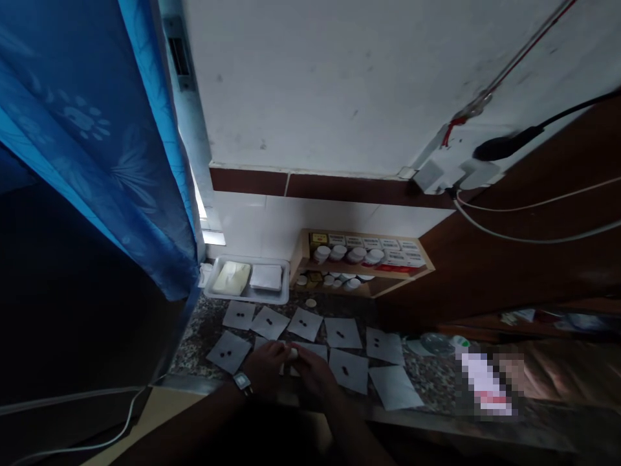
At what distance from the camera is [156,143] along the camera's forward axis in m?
0.25

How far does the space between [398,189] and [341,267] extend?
0.938 ft

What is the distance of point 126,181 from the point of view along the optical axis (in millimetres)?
246

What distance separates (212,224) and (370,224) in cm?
48.0

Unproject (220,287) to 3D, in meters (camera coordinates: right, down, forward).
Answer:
(-0.285, 0.231, 0.606)

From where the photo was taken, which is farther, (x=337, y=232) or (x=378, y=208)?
(x=337, y=232)

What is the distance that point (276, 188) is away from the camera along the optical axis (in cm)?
43.4

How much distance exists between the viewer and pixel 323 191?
44.5cm

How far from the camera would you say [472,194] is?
0.49m

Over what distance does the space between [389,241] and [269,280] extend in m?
0.40

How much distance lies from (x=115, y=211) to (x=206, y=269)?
397 mm

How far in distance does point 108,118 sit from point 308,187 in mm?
339

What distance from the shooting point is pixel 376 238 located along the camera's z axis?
59.3cm

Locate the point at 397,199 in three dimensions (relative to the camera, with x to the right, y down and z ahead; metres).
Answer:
(0.168, -0.090, 0.473)

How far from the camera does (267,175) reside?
40.5 cm

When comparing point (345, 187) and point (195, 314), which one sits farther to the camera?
point (195, 314)

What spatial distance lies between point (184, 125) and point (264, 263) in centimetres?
58.3

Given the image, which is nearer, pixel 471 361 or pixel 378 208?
pixel 378 208

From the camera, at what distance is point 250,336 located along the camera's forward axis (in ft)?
1.93

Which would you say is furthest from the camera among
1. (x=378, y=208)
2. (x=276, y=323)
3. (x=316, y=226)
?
(x=276, y=323)

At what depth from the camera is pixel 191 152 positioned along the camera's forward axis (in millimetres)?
402

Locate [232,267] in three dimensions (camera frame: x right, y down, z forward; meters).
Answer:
(-0.270, 0.159, 0.670)

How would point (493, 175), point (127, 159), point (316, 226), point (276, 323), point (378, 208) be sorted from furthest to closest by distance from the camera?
point (276, 323)
point (316, 226)
point (378, 208)
point (493, 175)
point (127, 159)
